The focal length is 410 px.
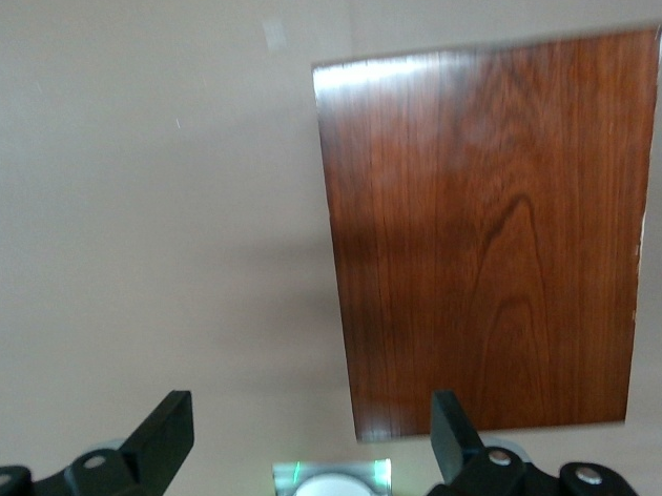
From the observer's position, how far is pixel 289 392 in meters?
0.63

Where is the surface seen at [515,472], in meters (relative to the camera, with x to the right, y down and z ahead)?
(0.045, 0.055, 0.098)

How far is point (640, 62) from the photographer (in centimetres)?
29.5

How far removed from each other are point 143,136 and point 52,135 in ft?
0.41

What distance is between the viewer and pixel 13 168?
1.838 feet

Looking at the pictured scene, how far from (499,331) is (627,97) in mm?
208

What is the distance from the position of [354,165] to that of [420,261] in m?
0.10

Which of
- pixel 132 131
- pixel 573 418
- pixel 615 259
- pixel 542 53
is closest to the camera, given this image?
pixel 542 53

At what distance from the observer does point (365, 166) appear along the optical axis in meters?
0.32

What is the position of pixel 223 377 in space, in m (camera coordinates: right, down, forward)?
(-0.166, 0.200, 0.626)

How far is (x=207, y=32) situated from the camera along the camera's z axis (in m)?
0.50

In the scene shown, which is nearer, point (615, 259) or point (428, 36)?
point (615, 259)

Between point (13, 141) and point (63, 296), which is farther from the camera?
point (63, 296)

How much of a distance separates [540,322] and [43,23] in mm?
658

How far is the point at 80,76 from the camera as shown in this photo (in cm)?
52.3

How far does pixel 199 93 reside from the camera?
20.45 inches

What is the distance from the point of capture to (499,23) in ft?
1.58

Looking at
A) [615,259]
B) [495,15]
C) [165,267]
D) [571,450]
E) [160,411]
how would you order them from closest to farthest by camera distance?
[160,411], [615,259], [495,15], [165,267], [571,450]

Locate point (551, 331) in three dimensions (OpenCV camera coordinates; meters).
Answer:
(0.193, 0.073, 0.352)

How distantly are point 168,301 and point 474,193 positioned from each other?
463 mm

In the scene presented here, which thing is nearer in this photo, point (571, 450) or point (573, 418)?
point (573, 418)

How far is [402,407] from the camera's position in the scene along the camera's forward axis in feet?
1.25

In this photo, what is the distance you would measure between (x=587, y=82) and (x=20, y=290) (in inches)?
29.47
